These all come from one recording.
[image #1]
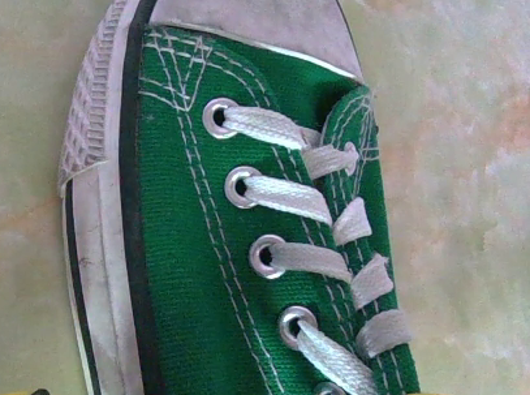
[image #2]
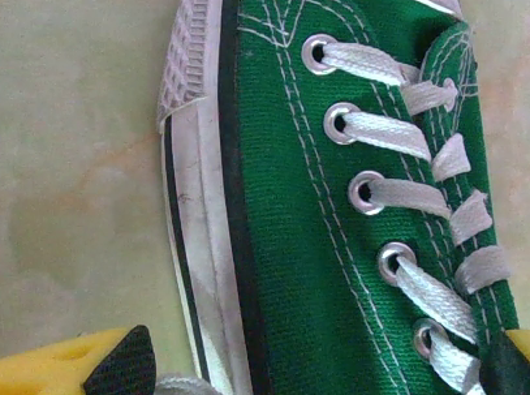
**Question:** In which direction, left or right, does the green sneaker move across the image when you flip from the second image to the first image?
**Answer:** Left.

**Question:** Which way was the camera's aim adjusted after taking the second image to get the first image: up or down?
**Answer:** Up.

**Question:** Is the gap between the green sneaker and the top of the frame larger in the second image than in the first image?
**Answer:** No.

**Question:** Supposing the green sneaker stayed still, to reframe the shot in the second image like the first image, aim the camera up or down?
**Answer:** Up.

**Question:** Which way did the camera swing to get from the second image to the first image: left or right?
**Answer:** Right.

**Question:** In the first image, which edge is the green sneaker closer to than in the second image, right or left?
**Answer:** Left.

